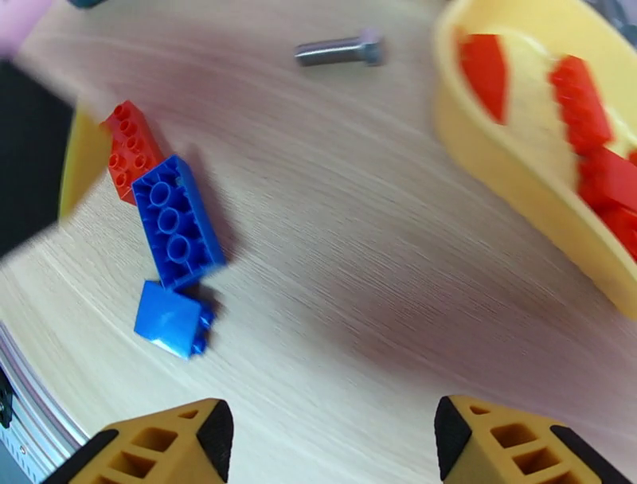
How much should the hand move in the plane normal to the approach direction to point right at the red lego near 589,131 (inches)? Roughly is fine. It's 6in right and 3in up in the gripper's frame.
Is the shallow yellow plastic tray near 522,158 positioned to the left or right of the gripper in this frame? Easy: right.
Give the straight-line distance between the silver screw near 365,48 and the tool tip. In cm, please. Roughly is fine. Distance is 18cm.
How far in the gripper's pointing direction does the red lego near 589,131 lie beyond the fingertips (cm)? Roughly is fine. 10cm in the pointing direction.
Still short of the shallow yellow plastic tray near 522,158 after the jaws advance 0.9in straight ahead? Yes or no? Yes.
